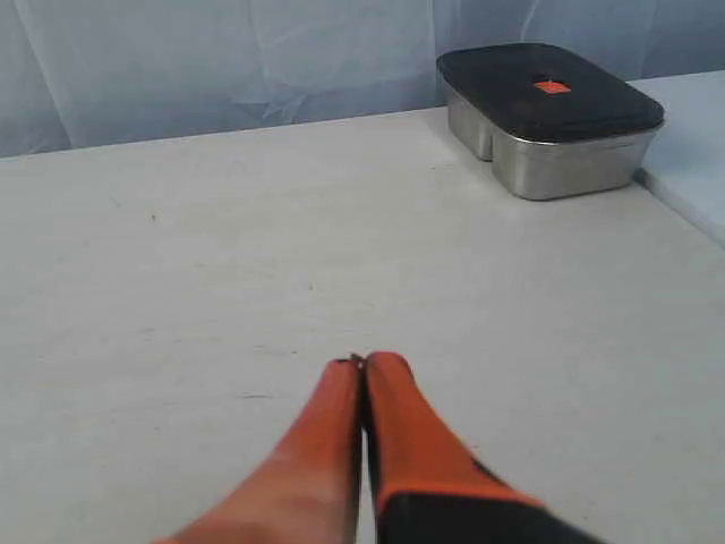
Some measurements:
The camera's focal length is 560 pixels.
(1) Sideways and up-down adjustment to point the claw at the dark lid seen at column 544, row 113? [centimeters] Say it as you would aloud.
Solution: sixteen centimetres to the right / one centimetre up
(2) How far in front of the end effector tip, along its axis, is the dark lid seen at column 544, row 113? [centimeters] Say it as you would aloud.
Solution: forty centimetres
